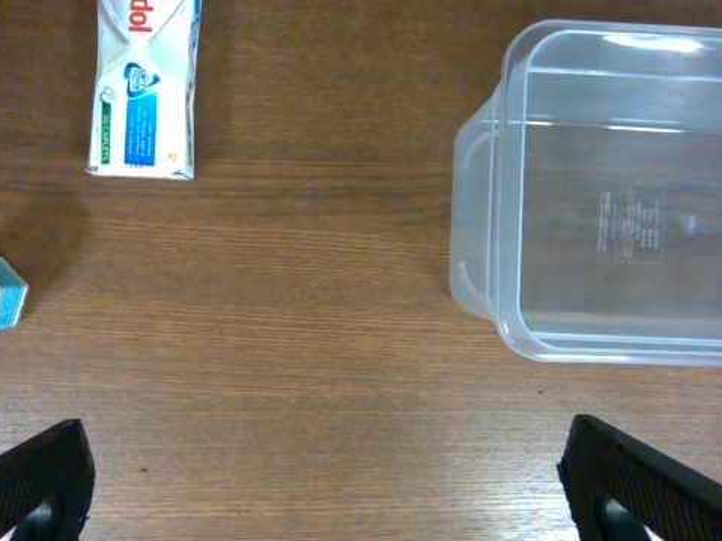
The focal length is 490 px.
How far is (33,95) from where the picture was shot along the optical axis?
10.20 inches

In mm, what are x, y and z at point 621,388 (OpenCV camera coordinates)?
(159, 72, 306)

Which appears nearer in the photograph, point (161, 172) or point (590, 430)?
point (590, 430)

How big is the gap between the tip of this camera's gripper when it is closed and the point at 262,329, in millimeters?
188

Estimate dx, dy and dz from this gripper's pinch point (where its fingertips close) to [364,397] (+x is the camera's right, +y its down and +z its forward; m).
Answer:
(0.008, 0.040, 0.189)

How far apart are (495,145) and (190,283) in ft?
0.578

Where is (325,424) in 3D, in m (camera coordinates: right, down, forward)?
(-0.021, 0.089, 0.281)

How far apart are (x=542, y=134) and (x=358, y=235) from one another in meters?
0.126

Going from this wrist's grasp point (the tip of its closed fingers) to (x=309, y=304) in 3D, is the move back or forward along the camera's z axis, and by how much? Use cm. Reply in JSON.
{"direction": "forward", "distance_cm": 18.5}

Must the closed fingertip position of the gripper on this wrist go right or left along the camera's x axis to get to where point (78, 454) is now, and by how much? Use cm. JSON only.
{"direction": "left", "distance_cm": 4.6}

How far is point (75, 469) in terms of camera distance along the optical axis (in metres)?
0.087

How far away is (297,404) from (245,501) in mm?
62

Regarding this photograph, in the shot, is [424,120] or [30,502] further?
[424,120]

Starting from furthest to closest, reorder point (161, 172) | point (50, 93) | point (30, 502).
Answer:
point (50, 93) → point (161, 172) → point (30, 502)

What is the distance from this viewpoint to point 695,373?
31.2 cm

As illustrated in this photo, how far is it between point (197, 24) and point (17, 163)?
12.6cm

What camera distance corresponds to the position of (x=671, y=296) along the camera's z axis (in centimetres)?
31.0

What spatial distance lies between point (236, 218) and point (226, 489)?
15.5 cm

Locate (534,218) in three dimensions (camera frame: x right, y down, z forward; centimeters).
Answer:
(10.3, -3.1, 29.7)

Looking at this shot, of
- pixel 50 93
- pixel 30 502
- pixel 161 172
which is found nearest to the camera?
pixel 30 502

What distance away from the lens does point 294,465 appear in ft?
0.914

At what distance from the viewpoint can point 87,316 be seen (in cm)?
26.3

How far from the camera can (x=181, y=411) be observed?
0.270 m

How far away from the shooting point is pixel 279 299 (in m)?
0.277

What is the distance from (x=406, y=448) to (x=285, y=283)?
0.120 m

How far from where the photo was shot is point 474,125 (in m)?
0.277
